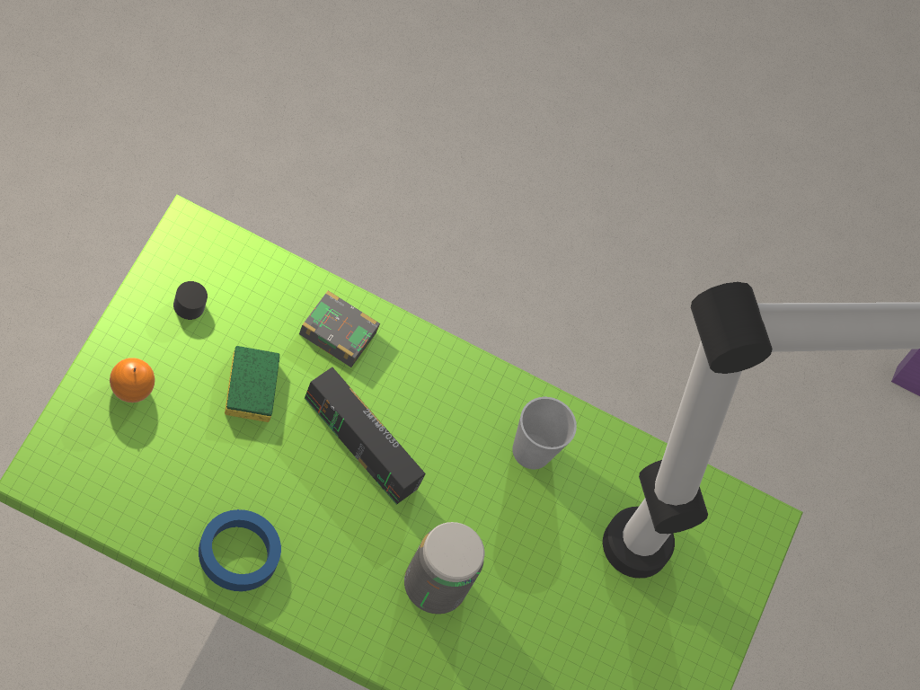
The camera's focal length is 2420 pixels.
<question>Tell me the distance from the camera to point (632, 554). Answer in feet.</question>
<answer>10.7</answer>
<question>I need to know if the cup at (543, 431) is closer than 30 feet to the camera.</question>
<answer>yes</answer>
<question>Give me the depth of the jar at (444, 568). Answer in feet.</question>
<answer>10.1</answer>
<question>camera to the cylinder at (190, 300) distance pls
Answer in feet.</question>
<answer>10.8</answer>
<question>What's the distance from my viewpoint to point (548, 423) (feet)?</question>
<answer>10.9</answer>
<question>closest to cam between point (540, 447) and point (800, 347)?</question>
<answer>point (800, 347)</answer>
<question>At what distance from the camera does point (356, 434) appear (feet)?</question>
<answer>10.6</answer>
<question>how far apart the cylinder at (190, 300) and point (548, 423)
Answer in feet.</question>
<answer>1.7</answer>
